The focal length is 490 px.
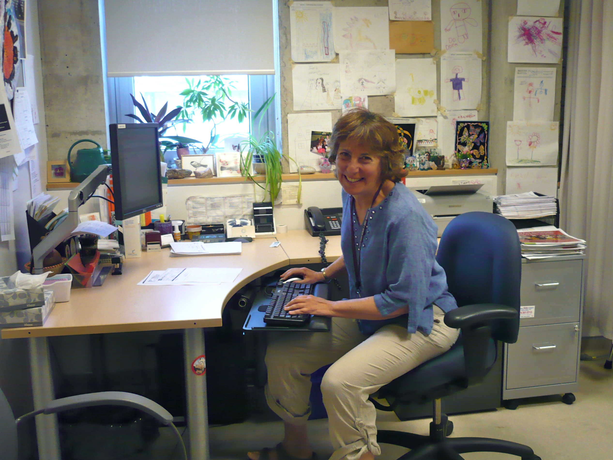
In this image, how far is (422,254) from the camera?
4.79ft

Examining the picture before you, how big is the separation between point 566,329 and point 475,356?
1067mm

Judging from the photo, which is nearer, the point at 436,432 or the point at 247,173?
the point at 436,432

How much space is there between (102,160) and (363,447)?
1950 millimetres

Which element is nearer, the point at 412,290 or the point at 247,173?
the point at 412,290

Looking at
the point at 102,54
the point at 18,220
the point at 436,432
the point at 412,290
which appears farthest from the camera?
the point at 102,54

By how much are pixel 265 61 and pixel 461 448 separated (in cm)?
216

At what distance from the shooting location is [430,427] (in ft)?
5.71

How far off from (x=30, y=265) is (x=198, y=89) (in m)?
1.67

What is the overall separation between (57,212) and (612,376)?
3.01m

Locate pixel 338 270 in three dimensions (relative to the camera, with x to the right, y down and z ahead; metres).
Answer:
(0.13, 0.16, 1.89)

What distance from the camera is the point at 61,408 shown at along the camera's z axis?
114 cm

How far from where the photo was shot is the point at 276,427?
87.4 inches

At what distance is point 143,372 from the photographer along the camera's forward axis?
7.29 ft

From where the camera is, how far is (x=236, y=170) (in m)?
2.77

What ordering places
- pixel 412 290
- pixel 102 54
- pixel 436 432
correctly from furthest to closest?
pixel 102 54
pixel 436 432
pixel 412 290

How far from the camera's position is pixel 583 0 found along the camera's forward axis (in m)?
2.66

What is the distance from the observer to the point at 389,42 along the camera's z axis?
2.81 meters

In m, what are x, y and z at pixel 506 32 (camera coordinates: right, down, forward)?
(1.14, -1.13, 2.77)

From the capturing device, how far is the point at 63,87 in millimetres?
2578

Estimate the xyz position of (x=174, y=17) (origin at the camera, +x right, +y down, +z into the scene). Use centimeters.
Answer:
(-73, -117, 268)

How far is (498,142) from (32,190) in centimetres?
253

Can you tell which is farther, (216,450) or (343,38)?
(343,38)
